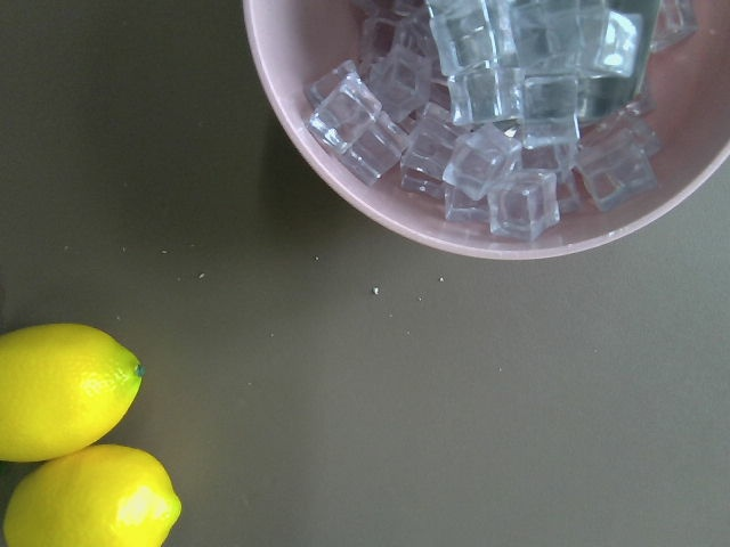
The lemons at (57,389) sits 247 mm from the camera.
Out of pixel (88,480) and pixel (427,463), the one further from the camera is pixel (427,463).
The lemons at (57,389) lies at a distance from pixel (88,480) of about 48 mm.
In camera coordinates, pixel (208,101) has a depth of 292 mm.
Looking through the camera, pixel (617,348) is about 303 mm away.
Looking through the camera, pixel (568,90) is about 196 mm away.
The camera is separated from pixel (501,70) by 204 mm.
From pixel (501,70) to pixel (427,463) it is 219 mm.
